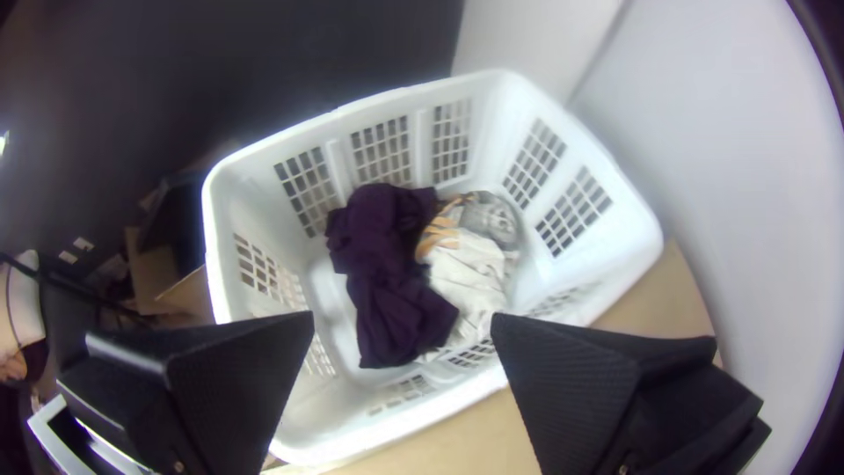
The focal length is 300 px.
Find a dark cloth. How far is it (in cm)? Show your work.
Pixel: (374, 230)
Edge pixels: (374, 184), (408, 362)
Size in pixels = √((408 − 374)² + (362 − 184)²) = 181 px
Actual size ≈ 29.9 cm
Distance = focal length × actual size ÷ size in pixels = 300 × 29.9 ÷ 181 = 49.6 cm
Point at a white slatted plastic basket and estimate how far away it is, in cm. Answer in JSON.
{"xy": [470, 132], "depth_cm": 54.8}
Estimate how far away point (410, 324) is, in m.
0.434
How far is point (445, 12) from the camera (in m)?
0.771
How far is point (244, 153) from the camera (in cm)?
37.6
